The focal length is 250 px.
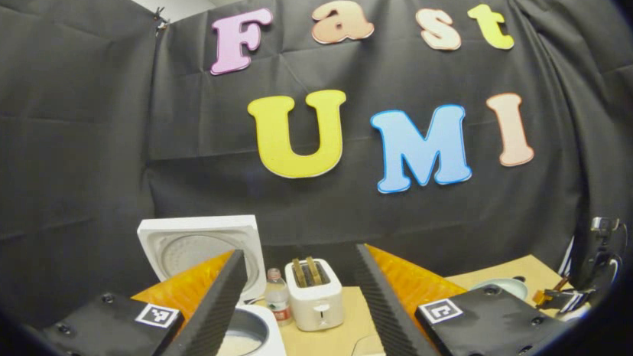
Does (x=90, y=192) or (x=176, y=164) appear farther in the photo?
(x=176, y=164)

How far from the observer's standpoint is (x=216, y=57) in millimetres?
883

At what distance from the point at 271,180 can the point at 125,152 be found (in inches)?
25.62

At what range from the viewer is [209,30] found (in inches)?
34.40

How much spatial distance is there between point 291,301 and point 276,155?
1.849 feet

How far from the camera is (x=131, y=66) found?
77.5 centimetres

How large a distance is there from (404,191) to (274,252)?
1.829 ft

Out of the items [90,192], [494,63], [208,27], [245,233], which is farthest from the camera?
[208,27]

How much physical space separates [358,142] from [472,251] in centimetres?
70.6

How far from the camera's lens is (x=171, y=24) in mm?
902

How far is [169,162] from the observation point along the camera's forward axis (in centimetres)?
92.2

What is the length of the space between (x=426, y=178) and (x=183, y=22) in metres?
1.449

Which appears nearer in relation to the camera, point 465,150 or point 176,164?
point 465,150

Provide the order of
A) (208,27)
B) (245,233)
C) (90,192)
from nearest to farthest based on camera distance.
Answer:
(245,233), (90,192), (208,27)

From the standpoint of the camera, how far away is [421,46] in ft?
2.529

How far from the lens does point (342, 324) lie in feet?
1.943

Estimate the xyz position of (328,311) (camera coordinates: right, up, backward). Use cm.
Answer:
(3.9, -40.4, -55.4)

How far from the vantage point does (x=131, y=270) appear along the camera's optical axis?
74.7cm

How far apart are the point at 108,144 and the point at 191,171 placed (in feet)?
1.286

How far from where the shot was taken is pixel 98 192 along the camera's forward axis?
2.147 feet

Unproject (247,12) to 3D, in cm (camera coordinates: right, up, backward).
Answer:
(-31.3, 86.3, -85.3)

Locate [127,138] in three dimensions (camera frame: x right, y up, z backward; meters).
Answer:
(-0.810, 0.157, -0.804)

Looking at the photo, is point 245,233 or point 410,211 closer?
point 245,233
